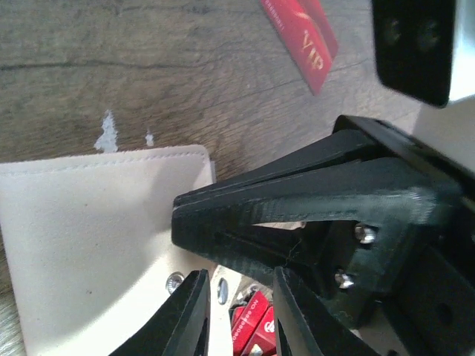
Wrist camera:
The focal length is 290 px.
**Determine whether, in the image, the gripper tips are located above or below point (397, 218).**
Below.

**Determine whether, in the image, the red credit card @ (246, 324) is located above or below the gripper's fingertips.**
Below.

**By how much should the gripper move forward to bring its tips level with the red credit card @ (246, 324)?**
2 in.

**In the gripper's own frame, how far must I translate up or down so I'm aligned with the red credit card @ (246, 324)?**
Down 3 in.

